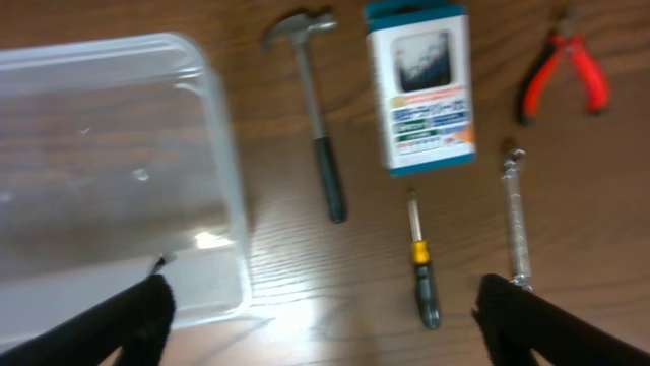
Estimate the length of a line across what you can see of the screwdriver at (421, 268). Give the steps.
Real size ≈ 13.5 cm
Opposite edges: (409, 199), (432, 328)
Size in pixels = √((432 - 409)² + (328 - 199)²) = 131 px
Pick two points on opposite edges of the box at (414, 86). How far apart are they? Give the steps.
Real size ≈ 8.0 cm
Opposite edges: (376, 89), (470, 82)
Size in pixels = √((470 - 376)² + (89 - 82)²) = 94 px
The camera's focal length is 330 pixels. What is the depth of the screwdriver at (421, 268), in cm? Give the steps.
Depth = focal length · real size / size in pixels = 330 · 13.5 / 131 = 34.0 cm
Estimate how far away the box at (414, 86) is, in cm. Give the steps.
Depth = focal length · real size / size in pixels = 330 · 8.0 / 94 = 28.1 cm
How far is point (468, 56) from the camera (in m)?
0.29
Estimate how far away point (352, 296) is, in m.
0.34
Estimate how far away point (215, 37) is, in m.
0.27
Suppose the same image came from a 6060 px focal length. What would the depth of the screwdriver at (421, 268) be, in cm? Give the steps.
Depth = focal length · real size / size in pixels = 6060 · 13.5 / 131 = 624.5 cm
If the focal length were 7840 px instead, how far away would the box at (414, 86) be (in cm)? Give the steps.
Depth = focal length · real size / size in pixels = 7840 · 8.0 / 94 = 667.2 cm
